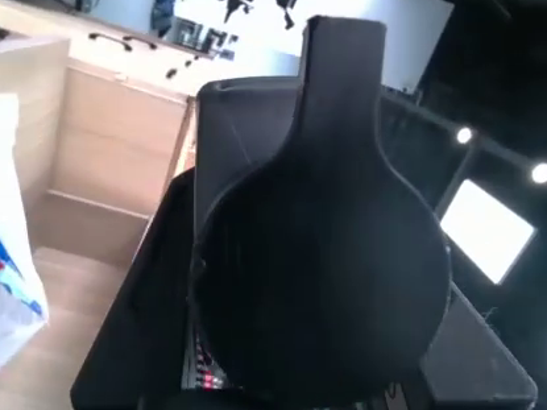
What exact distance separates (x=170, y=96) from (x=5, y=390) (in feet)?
1.976

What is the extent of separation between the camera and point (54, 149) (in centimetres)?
87.8

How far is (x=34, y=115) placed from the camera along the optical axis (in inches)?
27.87

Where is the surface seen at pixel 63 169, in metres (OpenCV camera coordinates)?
(-0.454, -0.077, 0.897)

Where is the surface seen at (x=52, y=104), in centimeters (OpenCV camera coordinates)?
(-42.0, -19.1, 78.3)

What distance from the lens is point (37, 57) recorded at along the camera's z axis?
65.4 cm

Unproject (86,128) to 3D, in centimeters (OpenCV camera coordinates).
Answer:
(-39.3, -16.1, 87.5)

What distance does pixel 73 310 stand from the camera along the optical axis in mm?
790

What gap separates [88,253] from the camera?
95.1 cm

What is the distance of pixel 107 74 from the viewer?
2.784 ft

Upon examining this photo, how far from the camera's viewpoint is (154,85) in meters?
0.878

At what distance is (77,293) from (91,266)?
0.311 ft

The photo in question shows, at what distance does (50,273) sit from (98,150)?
0.279 metres

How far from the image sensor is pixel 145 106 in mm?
877

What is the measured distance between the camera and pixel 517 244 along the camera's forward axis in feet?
9.808
